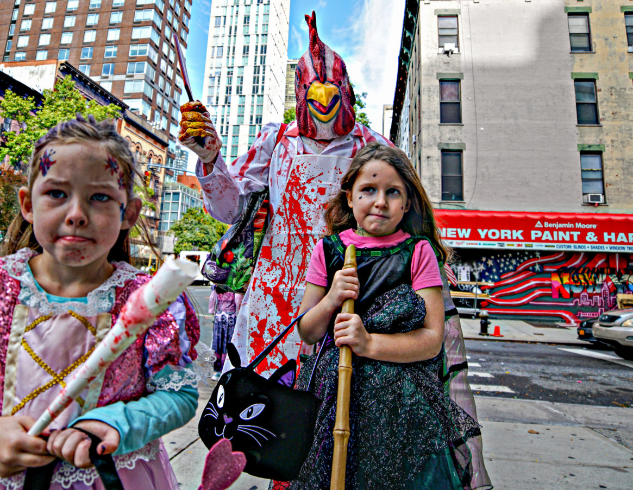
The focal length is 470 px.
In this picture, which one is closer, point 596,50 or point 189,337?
point 189,337

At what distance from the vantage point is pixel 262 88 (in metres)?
71.7

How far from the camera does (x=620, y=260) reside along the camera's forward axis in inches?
682

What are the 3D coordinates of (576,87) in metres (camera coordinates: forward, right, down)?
(18.35, 9.86, -6.03)

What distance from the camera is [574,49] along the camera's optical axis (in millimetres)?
18590

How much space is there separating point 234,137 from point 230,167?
72535 millimetres

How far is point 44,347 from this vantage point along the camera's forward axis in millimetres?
1108

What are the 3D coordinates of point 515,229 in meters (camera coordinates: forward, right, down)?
(17.06, 7.01, -0.57)

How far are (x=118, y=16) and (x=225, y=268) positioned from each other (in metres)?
57.2

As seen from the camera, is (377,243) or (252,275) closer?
(377,243)

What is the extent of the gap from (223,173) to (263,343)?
80 cm

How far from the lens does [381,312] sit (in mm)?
1584

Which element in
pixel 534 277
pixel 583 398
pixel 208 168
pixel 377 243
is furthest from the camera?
pixel 534 277

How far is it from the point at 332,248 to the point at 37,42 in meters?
60.8

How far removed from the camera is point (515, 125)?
59.4 ft

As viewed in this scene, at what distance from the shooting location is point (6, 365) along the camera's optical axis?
1.09 meters

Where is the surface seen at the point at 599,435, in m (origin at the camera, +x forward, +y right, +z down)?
(4.28, 2.44, 1.65)

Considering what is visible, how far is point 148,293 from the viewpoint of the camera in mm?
782

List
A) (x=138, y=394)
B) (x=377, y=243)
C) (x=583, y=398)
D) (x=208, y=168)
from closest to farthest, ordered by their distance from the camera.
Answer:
(x=138, y=394) → (x=377, y=243) → (x=208, y=168) → (x=583, y=398)

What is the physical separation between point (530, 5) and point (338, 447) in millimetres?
21767

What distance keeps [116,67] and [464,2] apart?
136 ft

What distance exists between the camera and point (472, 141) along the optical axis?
18152 millimetres

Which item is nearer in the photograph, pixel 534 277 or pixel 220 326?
pixel 220 326
